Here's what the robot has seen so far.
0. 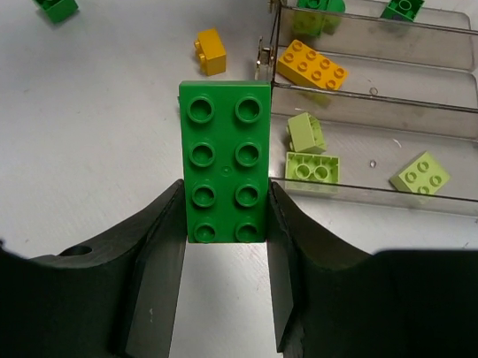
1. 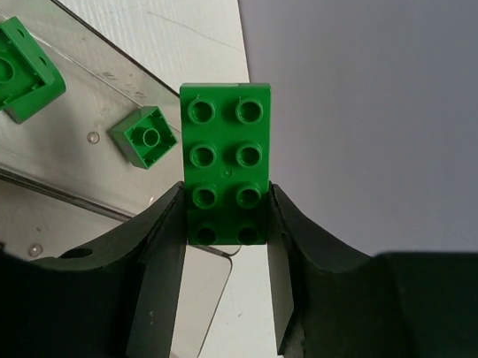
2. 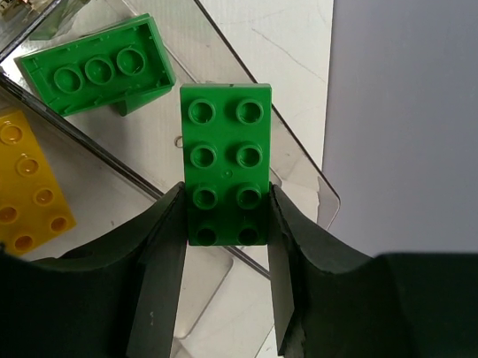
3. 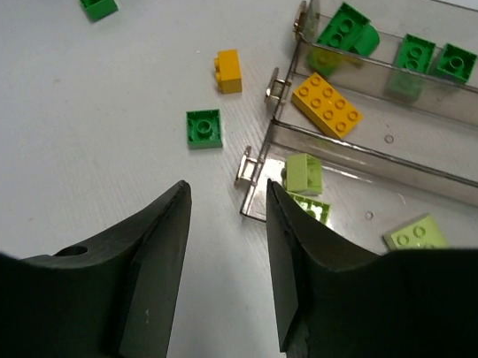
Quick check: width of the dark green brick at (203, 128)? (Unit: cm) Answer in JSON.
{"answer_cm": 3.3}
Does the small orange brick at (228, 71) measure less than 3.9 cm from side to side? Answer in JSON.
{"answer": true}
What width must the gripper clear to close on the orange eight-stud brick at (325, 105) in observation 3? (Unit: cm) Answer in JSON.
{"answer_cm": 3.7}
